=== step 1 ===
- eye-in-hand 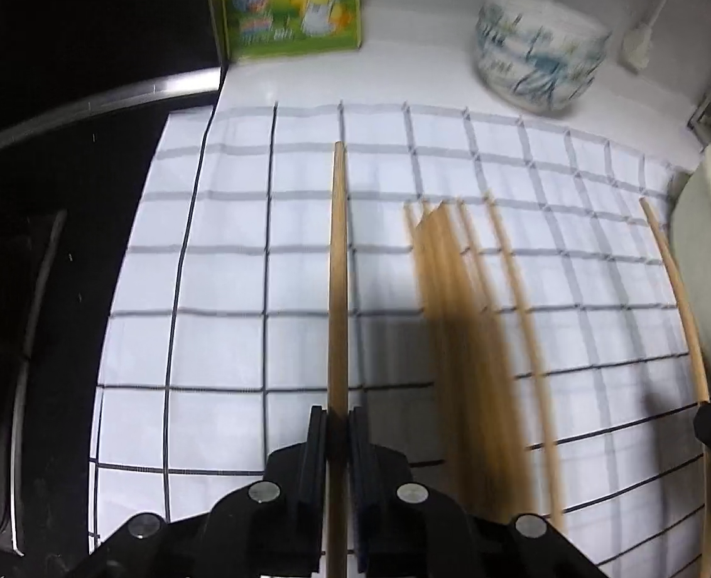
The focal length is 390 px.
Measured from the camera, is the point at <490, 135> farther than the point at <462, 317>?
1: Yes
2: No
1
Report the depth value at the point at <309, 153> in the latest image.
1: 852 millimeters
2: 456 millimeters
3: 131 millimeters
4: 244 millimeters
4
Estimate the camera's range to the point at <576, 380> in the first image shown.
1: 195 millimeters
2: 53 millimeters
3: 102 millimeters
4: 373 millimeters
1
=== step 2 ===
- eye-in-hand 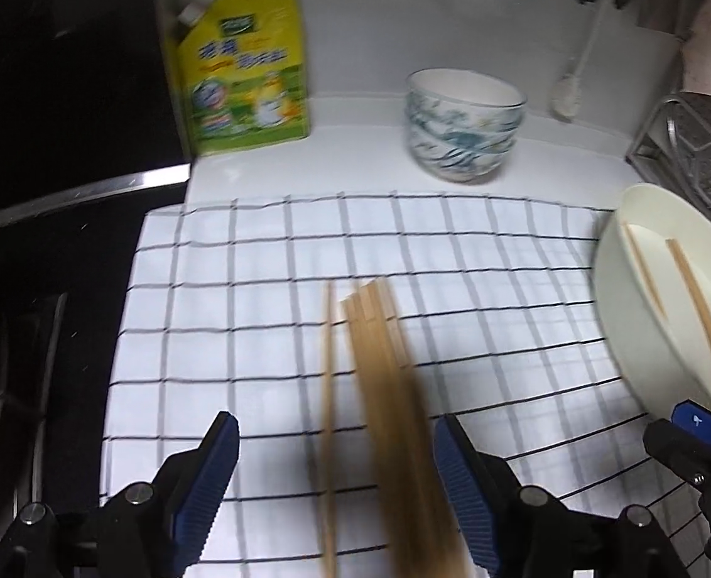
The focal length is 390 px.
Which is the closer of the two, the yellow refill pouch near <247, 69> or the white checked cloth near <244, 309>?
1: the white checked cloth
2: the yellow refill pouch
1
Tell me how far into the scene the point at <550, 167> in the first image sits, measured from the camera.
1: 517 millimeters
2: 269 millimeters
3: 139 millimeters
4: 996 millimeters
2
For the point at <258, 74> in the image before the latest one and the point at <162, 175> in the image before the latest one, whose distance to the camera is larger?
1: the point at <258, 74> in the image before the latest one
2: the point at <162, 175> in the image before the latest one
1
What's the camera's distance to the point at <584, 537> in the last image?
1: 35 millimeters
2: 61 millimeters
2
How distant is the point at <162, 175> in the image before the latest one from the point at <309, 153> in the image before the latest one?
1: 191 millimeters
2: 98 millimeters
2
